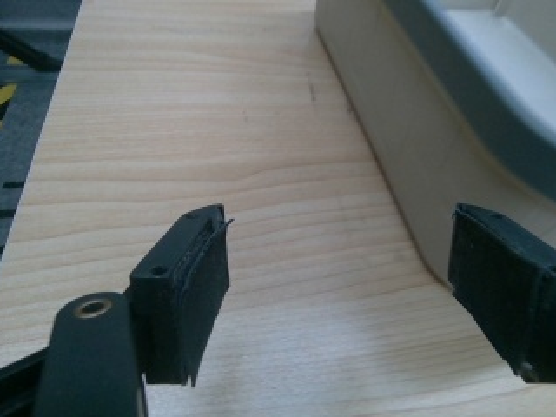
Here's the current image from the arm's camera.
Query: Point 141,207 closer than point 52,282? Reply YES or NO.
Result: NO
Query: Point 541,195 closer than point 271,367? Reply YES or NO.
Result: YES
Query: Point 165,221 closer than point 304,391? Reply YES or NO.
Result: NO
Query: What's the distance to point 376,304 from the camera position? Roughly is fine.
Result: Point 376,304 sits about 15 cm away.
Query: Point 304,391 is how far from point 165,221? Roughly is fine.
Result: Around 9 cm, point to point.
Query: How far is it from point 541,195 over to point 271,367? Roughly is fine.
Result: 10 cm
